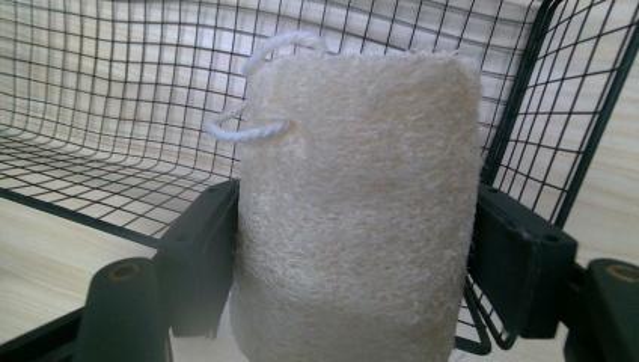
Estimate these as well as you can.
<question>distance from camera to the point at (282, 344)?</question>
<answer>Looks like 7.6 cm.</answer>
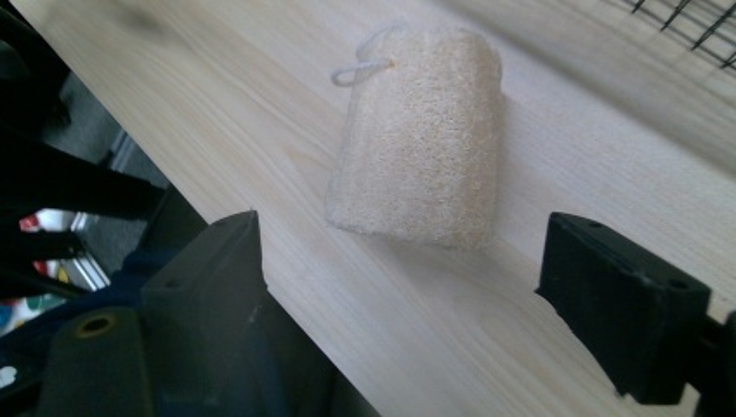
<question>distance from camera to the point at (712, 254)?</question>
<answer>Looks like 14.3 cm.</answer>
